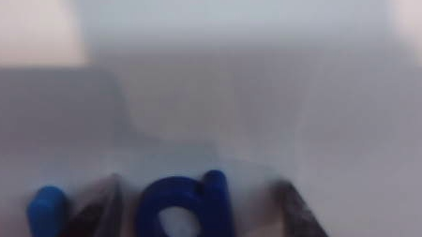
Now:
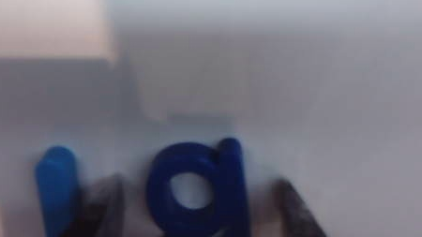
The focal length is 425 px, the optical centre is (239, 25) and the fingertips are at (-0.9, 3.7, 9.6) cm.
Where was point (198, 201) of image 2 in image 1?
[185, 233]
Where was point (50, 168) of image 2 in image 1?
[41, 207]
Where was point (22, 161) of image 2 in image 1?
[14, 202]
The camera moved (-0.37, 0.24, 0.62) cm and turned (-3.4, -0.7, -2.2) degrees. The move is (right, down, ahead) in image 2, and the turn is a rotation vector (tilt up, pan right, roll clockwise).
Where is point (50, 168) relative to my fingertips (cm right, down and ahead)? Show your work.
Same point in image 1: (41, 207)
Lens distortion: small
With the camera's turn undone = (41, 207) rotated by (3.4, 0.7, 2.2) degrees = (45, 170)
Disparity in x = 45 − 50 = -5 px, too small to triangulate
Depth ≈ 9.2 cm
Right of the camera = (x − centre x) × depth ÷ focal length = (50 − 239) × 9.2 ÷ 425 = -4.1 cm
Down from the camera = (y − centre y) × depth ÷ focal length = (168 − 25) × 9.2 ÷ 425 = 3.1 cm
Offset = (right, down, depth) − fingertips = (-4.1, 3.1, 9.2) − (-0.9, 3.7, 9.6) = (-3.2, -0.6, -0.4) cm
Would the fingertips close on that exact spot? maybe
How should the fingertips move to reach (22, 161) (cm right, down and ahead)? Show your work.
Same point in image 1: (14, 202)
Lens distortion: small
With the camera's turn undone = (14, 202) rotated by (3.4, 0.7, 2.2) degrees = (19, 164)
Disparity in x = 19 − 22 = -3 px, too small to triangulate
Depth ≈ 9.7 cm
Right of the camera = (x − centre x) × depth ÷ focal length = (22 − 239) × 9.7 ÷ 425 = -5.0 cm
Down from the camera = (y − centre y) × depth ÷ focal length = (161 − 25) × 9.7 ÷ 425 = 3.1 cm
Offset = (right, down, depth) − fingertips = (-5.0, 3.1, 9.7) − (-0.9, 3.7, 9.6) = (-4.1, -0.6, 0.1) cm
Would the fingertips close on that exact spot? maybe
